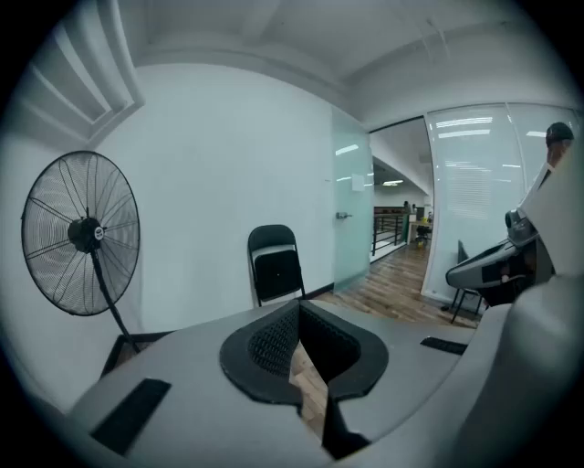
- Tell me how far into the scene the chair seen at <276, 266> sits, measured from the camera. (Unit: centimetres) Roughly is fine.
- 118 centimetres
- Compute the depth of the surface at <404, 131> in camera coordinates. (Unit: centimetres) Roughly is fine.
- 270 centimetres
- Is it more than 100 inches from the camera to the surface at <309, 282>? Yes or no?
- No
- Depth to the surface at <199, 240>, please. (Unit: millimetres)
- 936 millimetres
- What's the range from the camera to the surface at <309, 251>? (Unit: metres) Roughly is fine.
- 1.51 metres
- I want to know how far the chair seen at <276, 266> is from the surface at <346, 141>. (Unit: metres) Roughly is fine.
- 1.67 metres
